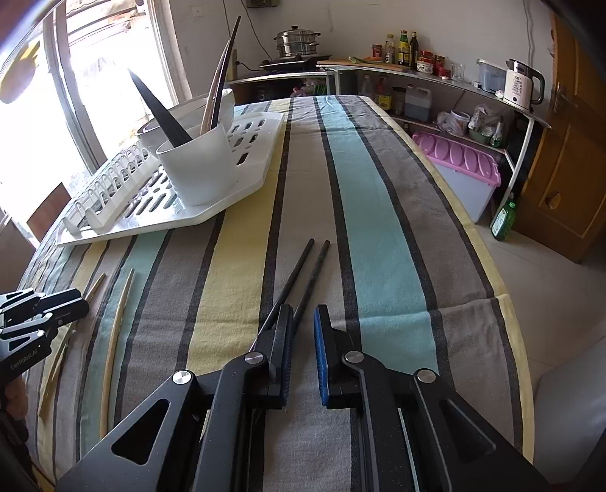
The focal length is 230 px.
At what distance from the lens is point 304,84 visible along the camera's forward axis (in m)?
1.094

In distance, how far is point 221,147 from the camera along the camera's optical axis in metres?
0.178

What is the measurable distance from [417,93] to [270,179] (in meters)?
1.327

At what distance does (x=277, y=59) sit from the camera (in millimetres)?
1001

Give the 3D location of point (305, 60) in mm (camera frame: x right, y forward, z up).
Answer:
(21, 916, 1020)

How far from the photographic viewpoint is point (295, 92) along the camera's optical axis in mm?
1134

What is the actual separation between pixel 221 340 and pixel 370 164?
21.9 centimetres

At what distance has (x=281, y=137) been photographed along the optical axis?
0.988ft

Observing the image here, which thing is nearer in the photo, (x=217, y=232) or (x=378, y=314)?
(x=378, y=314)

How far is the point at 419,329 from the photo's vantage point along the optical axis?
118 millimetres

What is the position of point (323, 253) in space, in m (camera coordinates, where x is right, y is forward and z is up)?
(0.015, 0.161, 0.000)

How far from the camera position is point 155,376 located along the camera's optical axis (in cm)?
11.3

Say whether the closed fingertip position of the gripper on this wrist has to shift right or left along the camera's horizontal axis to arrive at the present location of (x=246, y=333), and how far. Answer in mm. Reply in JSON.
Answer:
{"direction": "left", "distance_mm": 34}

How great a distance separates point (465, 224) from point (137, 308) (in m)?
0.279

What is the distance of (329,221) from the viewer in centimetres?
18.1

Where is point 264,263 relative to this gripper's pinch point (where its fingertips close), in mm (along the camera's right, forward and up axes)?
(-27, 33, 30)

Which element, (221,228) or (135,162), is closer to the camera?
(221,228)

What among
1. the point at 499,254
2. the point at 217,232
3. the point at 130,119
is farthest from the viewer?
the point at 130,119

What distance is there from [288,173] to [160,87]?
1543 mm

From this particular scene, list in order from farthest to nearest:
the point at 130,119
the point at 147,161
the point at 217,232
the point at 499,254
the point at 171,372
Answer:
the point at 130,119
the point at 499,254
the point at 147,161
the point at 217,232
the point at 171,372

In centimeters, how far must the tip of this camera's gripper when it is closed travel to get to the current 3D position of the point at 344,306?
2.6

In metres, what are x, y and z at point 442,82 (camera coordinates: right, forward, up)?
(0.623, 0.674, 0.761)

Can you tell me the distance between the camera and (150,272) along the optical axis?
168mm

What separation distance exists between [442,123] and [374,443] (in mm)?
1492

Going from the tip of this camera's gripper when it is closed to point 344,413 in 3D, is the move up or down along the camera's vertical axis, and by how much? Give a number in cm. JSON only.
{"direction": "down", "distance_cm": 4.4}

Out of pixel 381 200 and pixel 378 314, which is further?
pixel 381 200

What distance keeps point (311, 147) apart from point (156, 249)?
21.2 centimetres
